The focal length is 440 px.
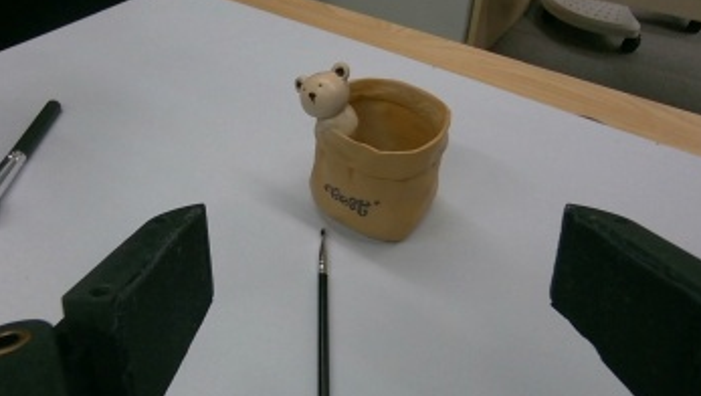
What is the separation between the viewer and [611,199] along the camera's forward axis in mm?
310

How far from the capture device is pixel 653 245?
0.079 metres

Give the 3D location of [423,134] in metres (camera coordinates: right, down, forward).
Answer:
(0.046, -0.040, 0.280)

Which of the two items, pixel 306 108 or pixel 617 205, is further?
pixel 617 205

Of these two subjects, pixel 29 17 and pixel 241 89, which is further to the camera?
pixel 29 17

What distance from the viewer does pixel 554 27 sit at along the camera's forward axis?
1800 millimetres

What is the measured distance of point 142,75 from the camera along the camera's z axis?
0.431 metres

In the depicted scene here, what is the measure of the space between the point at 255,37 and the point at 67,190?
10.22 inches

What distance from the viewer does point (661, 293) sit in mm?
72

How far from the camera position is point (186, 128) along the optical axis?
371 mm

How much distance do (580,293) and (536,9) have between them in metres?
2.148

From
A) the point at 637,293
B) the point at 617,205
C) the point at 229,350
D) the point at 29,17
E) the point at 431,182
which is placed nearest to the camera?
the point at 637,293

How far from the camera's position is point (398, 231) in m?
0.273

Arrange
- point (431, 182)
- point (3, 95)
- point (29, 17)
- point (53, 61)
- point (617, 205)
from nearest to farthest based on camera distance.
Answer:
point (431, 182) < point (617, 205) < point (3, 95) < point (53, 61) < point (29, 17)

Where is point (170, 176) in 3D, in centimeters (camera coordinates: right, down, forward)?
(-13.6, -1.6, 32.9)

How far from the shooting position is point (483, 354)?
23.3cm

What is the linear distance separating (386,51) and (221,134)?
199 mm

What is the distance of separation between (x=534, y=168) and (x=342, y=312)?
0.187 metres

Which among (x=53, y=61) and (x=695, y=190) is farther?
(x=53, y=61)

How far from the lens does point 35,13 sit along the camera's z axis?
1.031 metres

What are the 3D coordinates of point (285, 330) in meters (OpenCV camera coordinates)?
(-0.036, 0.074, 0.243)

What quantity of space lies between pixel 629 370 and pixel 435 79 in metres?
0.369
